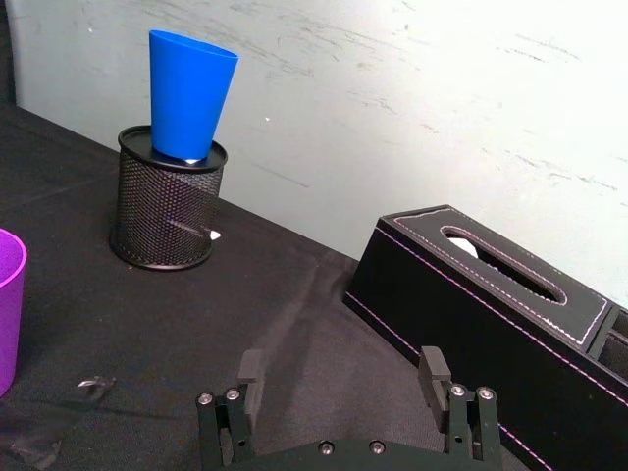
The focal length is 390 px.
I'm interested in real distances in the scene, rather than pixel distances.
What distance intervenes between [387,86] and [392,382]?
46.4cm

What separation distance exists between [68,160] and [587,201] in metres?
0.69

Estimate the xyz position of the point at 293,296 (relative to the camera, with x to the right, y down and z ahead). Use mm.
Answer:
(-17, 55, 348)

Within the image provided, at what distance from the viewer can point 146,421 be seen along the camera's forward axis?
21.3cm

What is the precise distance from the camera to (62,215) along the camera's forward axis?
1.136 ft

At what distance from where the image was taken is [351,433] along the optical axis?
0.25 m

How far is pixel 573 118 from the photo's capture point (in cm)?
53.2

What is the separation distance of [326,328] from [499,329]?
13.3 cm

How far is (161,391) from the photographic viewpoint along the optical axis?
23.1cm

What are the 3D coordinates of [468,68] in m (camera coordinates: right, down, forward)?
(0.224, -0.243, 0.554)

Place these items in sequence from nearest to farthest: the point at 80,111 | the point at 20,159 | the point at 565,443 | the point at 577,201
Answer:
the point at 565,443
the point at 20,159
the point at 577,201
the point at 80,111

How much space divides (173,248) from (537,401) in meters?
0.29

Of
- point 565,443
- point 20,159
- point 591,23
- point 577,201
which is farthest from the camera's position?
point 577,201

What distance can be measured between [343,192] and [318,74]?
0.666ft

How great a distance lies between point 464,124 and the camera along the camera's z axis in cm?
58.3

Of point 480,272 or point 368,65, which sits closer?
point 480,272

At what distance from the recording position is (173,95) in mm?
266

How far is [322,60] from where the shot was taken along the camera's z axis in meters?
0.62

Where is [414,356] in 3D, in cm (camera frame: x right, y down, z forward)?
(8.3, 9.9, 31.6)

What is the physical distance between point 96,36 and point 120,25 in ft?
0.22

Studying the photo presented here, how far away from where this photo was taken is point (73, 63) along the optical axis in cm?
79.1

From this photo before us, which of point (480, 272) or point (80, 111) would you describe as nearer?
point (480, 272)

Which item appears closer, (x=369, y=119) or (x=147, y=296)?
(x=147, y=296)
